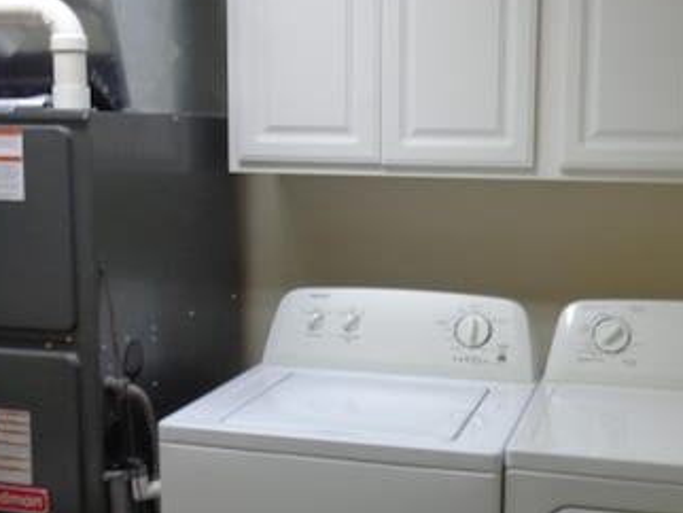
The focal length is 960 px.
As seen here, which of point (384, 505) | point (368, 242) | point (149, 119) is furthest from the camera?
point (368, 242)

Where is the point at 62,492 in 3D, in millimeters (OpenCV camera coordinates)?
(-561, 479, 1974)

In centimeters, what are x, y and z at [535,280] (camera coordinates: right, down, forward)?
(49, 6, 240)

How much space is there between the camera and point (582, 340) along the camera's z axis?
6.94ft

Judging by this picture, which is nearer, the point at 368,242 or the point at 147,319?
the point at 147,319

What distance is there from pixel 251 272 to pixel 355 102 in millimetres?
671

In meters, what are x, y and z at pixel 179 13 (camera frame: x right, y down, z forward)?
(-0.37, -0.56, 2.27)

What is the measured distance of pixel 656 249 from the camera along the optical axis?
2292 millimetres

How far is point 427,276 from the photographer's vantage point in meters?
2.48

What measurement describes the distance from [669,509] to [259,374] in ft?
3.34

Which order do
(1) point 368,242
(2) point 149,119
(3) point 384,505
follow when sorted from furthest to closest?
(1) point 368,242 → (2) point 149,119 → (3) point 384,505

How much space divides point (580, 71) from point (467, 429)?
0.79 metres

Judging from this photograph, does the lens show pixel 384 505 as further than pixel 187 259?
No

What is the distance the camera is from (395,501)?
1.73m

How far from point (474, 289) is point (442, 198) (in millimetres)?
248

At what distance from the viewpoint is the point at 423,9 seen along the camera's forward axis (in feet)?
6.78

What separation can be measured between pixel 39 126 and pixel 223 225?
66 cm

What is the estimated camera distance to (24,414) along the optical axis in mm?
1972

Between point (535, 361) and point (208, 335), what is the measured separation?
32.3 inches

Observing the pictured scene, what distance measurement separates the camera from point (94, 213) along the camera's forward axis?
1904mm

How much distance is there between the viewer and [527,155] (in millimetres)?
2054

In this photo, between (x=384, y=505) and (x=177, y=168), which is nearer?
(x=384, y=505)

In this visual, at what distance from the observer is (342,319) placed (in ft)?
7.47
